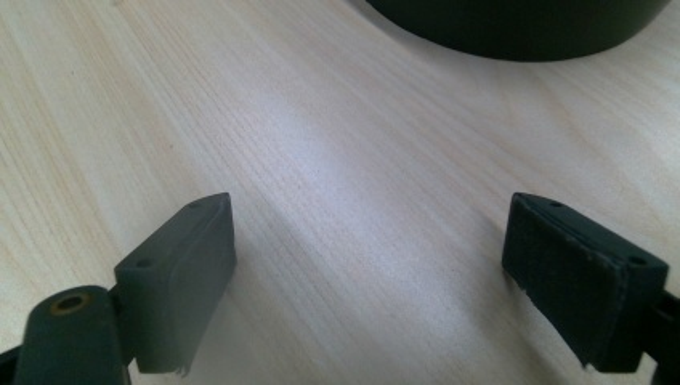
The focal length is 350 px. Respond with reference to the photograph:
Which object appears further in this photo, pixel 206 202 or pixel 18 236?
pixel 18 236

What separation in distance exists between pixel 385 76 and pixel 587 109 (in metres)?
0.074

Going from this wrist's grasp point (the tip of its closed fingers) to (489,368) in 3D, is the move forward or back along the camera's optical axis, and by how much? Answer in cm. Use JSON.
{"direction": "back", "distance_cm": 2.0}

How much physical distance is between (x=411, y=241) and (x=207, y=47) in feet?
0.360

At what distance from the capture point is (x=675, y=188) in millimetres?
113

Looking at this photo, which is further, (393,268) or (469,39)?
(469,39)

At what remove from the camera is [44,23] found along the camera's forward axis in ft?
0.474

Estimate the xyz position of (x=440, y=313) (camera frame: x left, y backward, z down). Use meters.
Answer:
(-0.029, -0.097, 0.034)

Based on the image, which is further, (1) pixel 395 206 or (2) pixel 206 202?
(1) pixel 395 206

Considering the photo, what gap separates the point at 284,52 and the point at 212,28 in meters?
0.034

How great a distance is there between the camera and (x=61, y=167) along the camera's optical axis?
11.7 cm

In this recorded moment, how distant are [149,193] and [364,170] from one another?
71 mm

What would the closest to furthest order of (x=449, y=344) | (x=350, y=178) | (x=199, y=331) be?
(x=199, y=331)
(x=449, y=344)
(x=350, y=178)

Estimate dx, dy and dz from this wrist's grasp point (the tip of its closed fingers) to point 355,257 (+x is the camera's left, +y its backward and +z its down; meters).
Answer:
(0.004, 0.008, 0.011)

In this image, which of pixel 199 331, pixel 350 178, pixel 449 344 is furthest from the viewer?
pixel 350 178

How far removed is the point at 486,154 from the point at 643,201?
0.166ft

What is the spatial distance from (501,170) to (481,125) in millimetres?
18

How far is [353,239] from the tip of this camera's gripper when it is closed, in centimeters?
1.0

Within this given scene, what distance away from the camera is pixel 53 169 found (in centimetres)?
11.6

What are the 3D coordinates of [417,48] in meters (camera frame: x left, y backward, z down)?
(-0.031, -0.137, -0.057)

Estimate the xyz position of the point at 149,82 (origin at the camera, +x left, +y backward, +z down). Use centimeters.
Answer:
(7.2, -13.2, -4.2)

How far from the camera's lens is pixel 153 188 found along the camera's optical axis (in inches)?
4.47

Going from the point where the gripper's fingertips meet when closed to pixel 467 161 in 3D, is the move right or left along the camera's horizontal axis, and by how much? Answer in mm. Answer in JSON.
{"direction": "right", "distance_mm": 34}

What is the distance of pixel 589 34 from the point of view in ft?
0.402

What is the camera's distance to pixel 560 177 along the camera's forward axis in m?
0.115

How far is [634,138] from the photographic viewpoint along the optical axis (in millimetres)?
120

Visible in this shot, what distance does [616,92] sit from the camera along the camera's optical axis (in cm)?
12.8
